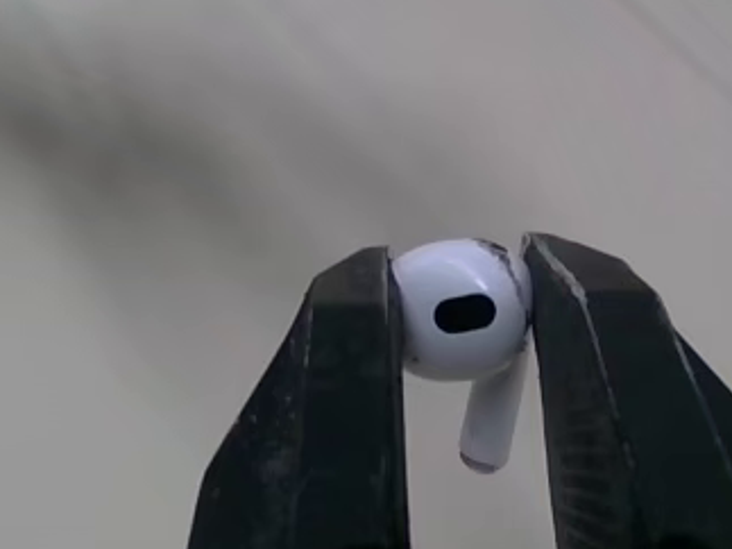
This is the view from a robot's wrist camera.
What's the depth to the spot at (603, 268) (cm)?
8.7 centimeters

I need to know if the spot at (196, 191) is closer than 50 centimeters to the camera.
Yes

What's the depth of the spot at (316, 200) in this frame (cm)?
29.5 centimeters

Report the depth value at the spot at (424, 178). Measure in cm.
30.1 centimeters

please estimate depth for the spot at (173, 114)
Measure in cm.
31.5 centimeters

